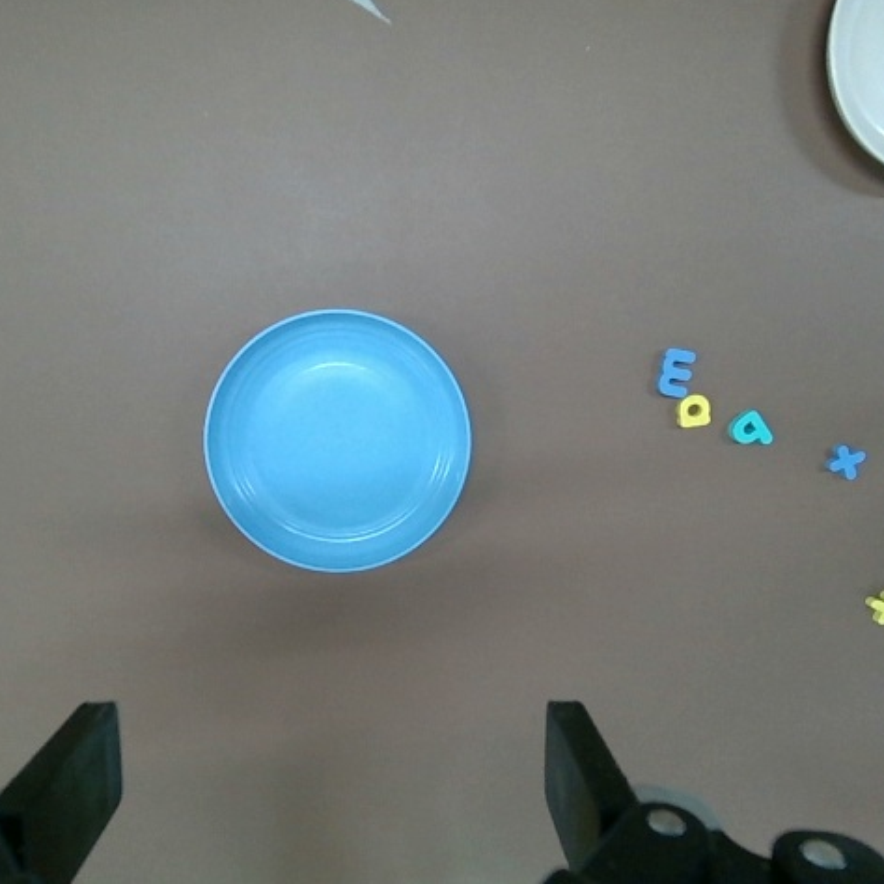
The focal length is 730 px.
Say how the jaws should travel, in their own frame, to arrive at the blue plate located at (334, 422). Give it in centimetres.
Left 2.5 centimetres, up 4.5 centimetres, forward 39.3 centimetres.
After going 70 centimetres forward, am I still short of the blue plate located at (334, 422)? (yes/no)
No.
